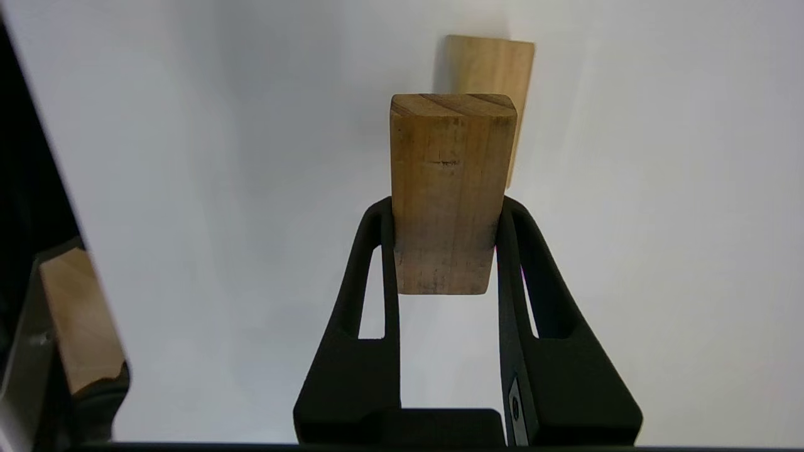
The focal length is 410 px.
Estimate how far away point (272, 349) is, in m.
0.275
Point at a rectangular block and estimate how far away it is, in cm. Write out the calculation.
Position in the image: (446, 188)
Opposite edges: (391, 194), (504, 194)
Span in pixels = 504 - 391 = 113 px
True span ≈ 3.3 cm
Distance from the camera = focal length * true span / span in pixels = 410 * 3.3 / 113 = 12.0 cm
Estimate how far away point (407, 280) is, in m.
0.136
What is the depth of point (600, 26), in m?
0.221
